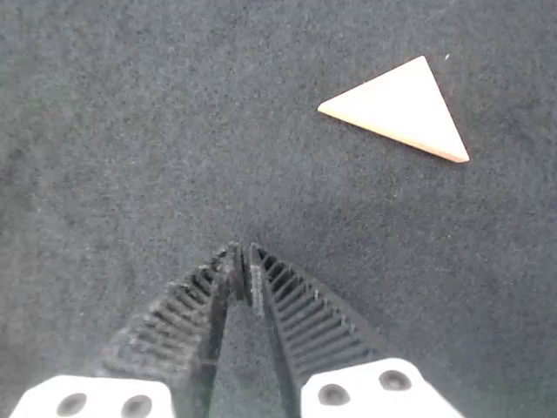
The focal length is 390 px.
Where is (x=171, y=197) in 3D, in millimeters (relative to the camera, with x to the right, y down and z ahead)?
(-34, -2, 129)

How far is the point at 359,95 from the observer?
0.12m

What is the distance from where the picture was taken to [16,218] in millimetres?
129

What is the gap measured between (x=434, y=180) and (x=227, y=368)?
9.4 centimetres

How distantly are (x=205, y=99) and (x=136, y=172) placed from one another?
33 millimetres

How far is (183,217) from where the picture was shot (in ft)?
0.43

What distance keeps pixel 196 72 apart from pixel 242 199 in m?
0.04

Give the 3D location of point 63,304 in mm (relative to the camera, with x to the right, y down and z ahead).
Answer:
(-69, 34, 132)

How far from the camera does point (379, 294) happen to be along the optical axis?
13.4 cm

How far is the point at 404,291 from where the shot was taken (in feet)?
0.44

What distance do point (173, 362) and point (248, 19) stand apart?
0.10 metres

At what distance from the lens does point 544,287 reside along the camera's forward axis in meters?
0.14

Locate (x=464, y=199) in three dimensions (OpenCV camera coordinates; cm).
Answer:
(6.4, -0.1, 13.2)

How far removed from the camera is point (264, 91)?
12.8 centimetres

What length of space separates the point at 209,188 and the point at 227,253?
0.02 m

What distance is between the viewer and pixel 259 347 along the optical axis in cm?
13.3

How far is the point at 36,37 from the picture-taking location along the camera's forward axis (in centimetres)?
12.4

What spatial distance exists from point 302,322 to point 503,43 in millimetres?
111
